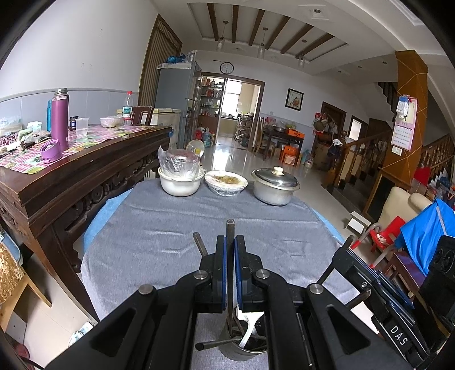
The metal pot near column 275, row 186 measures 19.6 cm across.
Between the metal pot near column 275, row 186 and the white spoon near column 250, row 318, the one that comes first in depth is the white spoon.
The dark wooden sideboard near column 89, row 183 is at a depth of 38.6 cm.
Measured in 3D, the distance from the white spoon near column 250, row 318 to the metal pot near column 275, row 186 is 53.3 cm.
